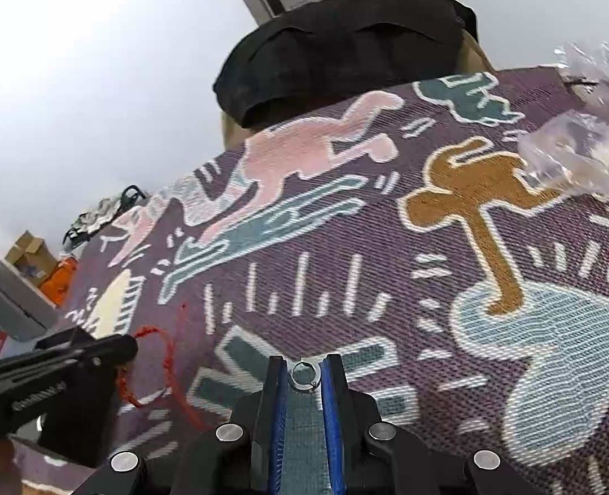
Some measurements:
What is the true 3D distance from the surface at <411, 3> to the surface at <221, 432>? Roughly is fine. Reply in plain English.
Estimated: 25 inches.
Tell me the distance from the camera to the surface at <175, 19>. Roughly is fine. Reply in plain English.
It's about 49 inches away.
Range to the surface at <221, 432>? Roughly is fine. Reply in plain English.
About 3 inches.
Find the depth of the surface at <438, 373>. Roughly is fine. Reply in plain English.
Looks like 6 inches.
